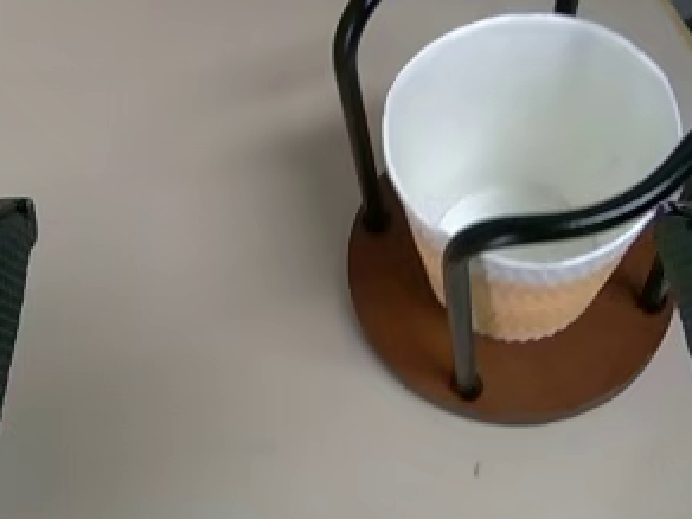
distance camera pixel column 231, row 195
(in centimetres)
Approximately 33.2cm
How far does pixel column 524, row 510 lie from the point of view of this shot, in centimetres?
Approximately 29.0cm
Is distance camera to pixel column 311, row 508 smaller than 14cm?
No
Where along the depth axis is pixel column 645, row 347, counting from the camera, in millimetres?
Approximately 297mm
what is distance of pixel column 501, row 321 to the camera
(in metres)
Approximately 0.280m
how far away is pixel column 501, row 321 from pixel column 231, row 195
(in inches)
Approximately 4.2in
